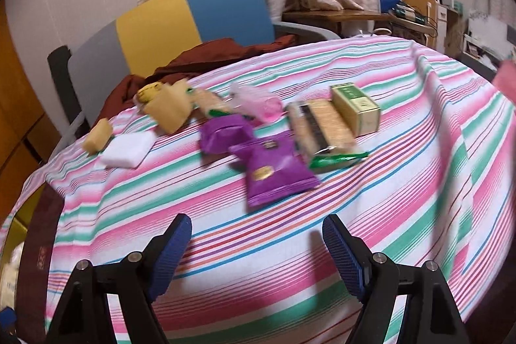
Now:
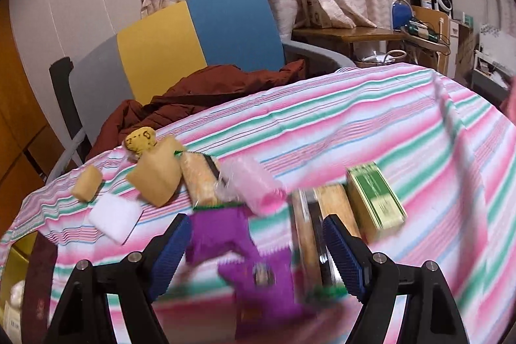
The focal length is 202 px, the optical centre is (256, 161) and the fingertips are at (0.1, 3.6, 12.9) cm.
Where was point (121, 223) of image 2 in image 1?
[136, 149]
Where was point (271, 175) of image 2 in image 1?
[269, 92]
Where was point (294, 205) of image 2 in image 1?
[289, 111]
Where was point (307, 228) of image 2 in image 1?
[302, 120]
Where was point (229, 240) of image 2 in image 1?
[239, 130]
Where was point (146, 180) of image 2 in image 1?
[162, 109]
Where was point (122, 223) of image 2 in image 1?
[136, 150]
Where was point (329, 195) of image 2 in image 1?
[318, 102]
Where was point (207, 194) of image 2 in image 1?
[218, 106]
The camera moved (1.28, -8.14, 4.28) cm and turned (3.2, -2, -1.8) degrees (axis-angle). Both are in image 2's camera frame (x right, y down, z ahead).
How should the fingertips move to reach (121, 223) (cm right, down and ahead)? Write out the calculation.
Same point in image 1: (136, 149)
Lens distortion: too large to triangulate
Depth ≈ 18.9 cm
Right of the camera ≈ -15.7 cm
Down from the camera ≈ 7.2 cm
From the fingertips = (right, down, depth) − fingertips = (-15.7, 7.2, 18.9) − (0.1, 3.6, 12.9) = (-15.8, 3.6, 6.0) cm
Between the fingers? no
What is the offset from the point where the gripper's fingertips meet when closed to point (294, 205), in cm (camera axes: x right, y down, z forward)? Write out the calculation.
Same point in image 1: (289, 111)
Lens distortion: small
Without the rotation = (289, 111) rotated by (-3.2, 2, 1.8) degrees = (297, 124)
Parallax in y = 124 − 205 = -81 px
Pixels from centre = 124 − 161 = -37 px
Depth = (focal length × move down − pixels from centre × move ahead) / parallax = (202 × (-8.14) − (-37) × 4.28) / (-81) = (-1644.28 − (-158.36)) / (-81) = -1485.92 / (-81) = 18.3 cm
Right of the camera ≈ 3.6 cm
Down from the camera ≈ 4.1 cm
From the fingertips = (right, down, depth) − fingertips = (3.6, 4.1, 18.3) − (0.1, 3.6, 12.9) = (3.5, 0.5, 5.4) cm
Between the fingers? no
